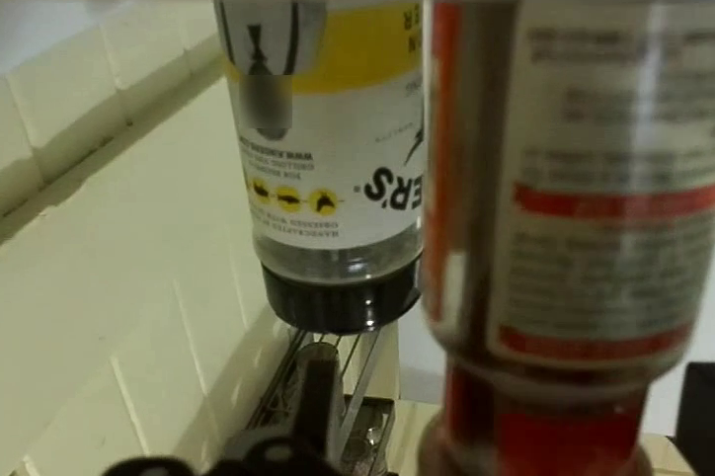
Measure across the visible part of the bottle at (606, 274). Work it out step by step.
Actual span ≈ 3.8 cm
Opposite edges: (422, 271), (707, 277)
Span in the image = √((707 - 422)² + (277 - 271)²) = 285 px
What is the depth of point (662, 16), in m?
0.072
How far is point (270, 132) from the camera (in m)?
0.226
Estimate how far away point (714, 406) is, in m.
0.146
